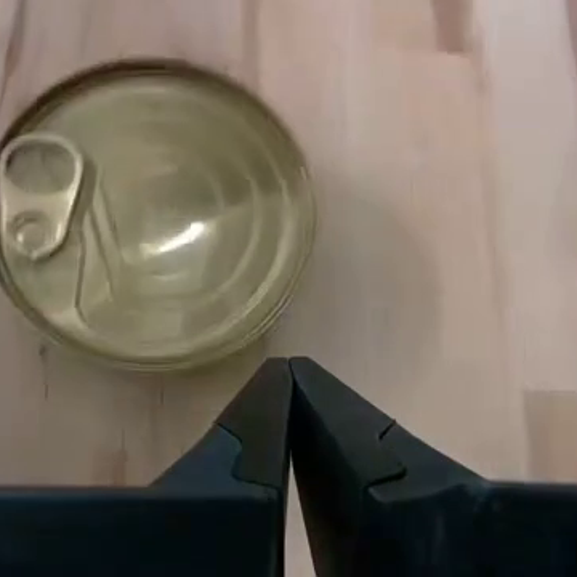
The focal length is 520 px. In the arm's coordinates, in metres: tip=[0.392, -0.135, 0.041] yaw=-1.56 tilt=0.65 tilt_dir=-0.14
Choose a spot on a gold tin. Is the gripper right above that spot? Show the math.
Gold tin: at (151, 213)
Going straight down, the gripper lands at: (260, 403)
Gap right in the picture ≈ -0.033 m
Gap up in the picture ≈ 0.046 m
Picture right, in the arm's axes = (cos(yaw), sin(yaw)) = (cos(-1.56), sin(-1.56)) = (0.011, -1.000)
Picture up, in the arm's axes = (-sin(yaw), cos(yaw)) = (1.000, 0.011)
Move = gap right · picture right + gap up · picture up = -0.033 · (0.011, -1.000) + 0.046 · (1.000, 0.011) = (0.046, 0.034) m
New position = tip + move = (0.392, -0.135) + (0.046, 0.034) = (0.438, -0.101) m
Length of the move = √(0.046² + 0.034²) = 0.057 m
Lined up (within 0.02 m)? 0.057 ≥ 0.02, so no
